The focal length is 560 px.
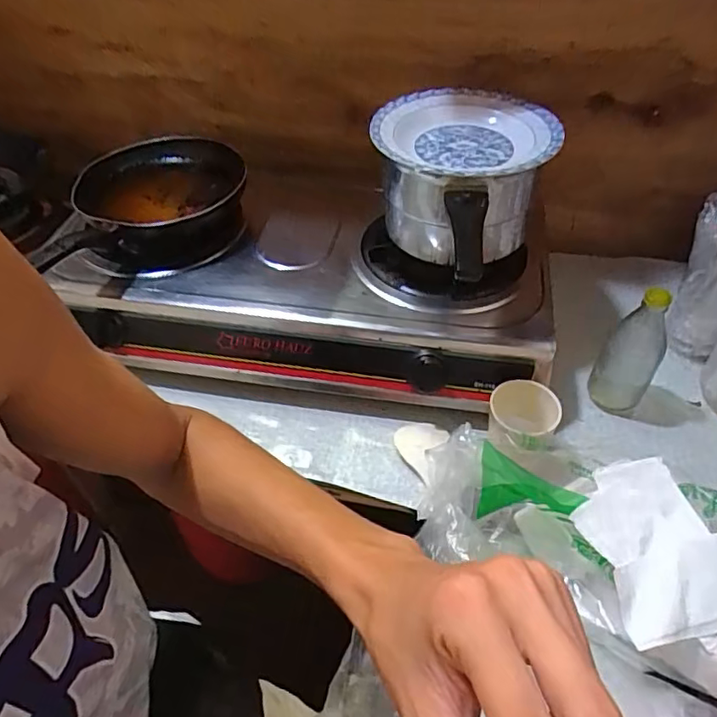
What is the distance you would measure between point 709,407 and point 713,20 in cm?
58.7

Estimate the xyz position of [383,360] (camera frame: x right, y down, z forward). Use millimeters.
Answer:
(31, 3, 686)

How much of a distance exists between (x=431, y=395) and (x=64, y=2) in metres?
0.876

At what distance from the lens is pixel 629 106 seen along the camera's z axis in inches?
34.25

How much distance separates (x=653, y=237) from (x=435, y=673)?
39.29 inches

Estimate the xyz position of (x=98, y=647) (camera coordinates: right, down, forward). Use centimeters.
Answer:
(-13.7, 15.3, 29.4)

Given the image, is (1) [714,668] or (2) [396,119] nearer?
(1) [714,668]

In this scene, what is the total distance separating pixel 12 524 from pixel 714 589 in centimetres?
53.8

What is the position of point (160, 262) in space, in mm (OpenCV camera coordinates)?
(-295, -142, 827)

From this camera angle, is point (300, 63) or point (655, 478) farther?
point (300, 63)

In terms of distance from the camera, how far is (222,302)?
714 millimetres

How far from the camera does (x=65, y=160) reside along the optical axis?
105.7 centimetres

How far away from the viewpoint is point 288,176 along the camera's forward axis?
3.438 feet

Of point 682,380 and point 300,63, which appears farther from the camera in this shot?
point 300,63

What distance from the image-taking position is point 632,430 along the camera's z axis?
0.700 m

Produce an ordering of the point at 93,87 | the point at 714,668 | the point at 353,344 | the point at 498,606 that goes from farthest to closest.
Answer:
the point at 93,87 → the point at 353,344 → the point at 714,668 → the point at 498,606

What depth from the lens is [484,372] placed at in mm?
667

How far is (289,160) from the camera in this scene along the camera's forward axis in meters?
1.039

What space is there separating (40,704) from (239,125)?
3.176 ft

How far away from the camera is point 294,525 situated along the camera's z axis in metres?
0.329

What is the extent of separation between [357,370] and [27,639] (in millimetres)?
485

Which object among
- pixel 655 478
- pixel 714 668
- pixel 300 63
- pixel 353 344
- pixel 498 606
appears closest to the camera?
pixel 498 606

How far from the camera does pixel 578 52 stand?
2.716 feet
